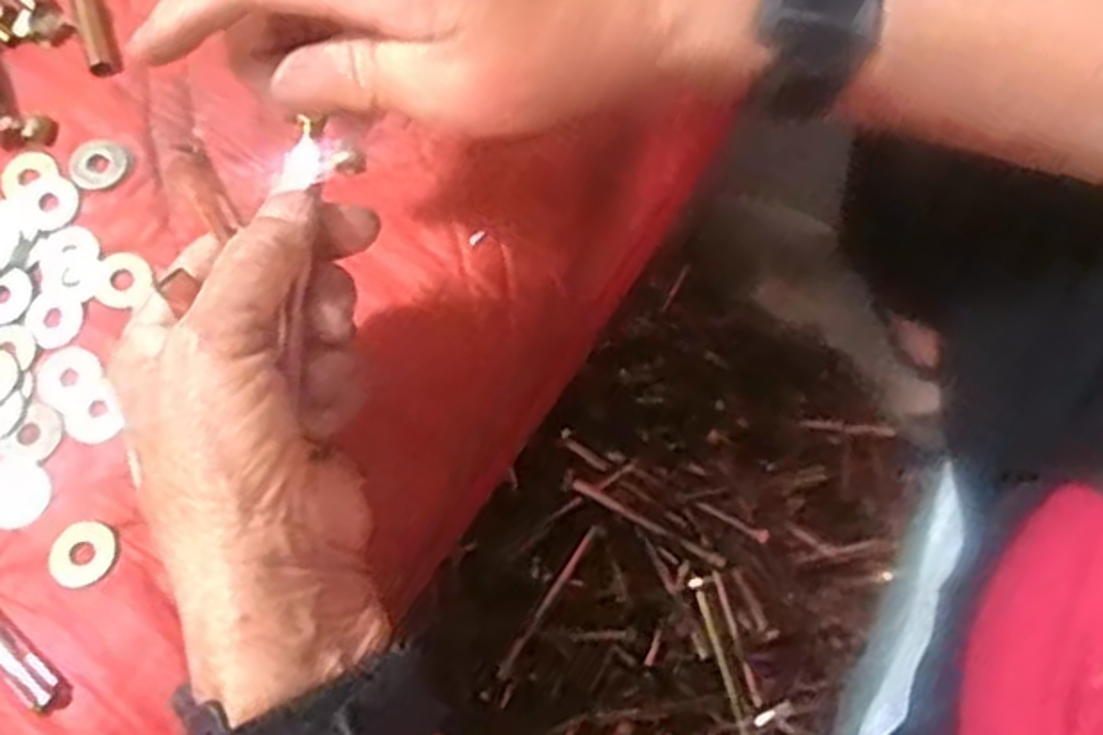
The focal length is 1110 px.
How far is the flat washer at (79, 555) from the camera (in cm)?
37.4
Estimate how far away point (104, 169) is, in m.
0.434
